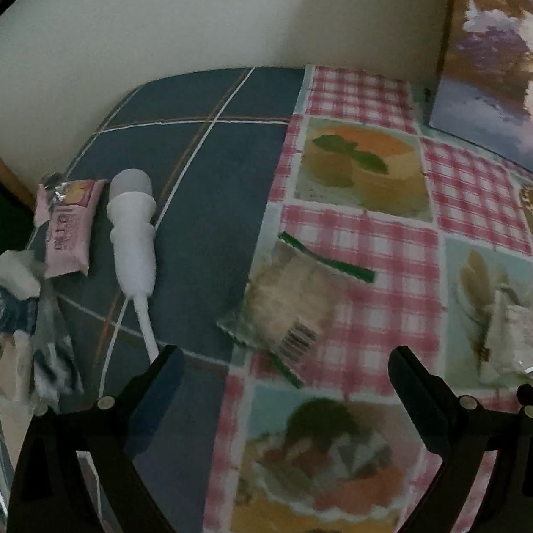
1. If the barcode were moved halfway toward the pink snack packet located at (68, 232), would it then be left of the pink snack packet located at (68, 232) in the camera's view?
no
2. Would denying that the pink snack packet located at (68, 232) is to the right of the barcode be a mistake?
no
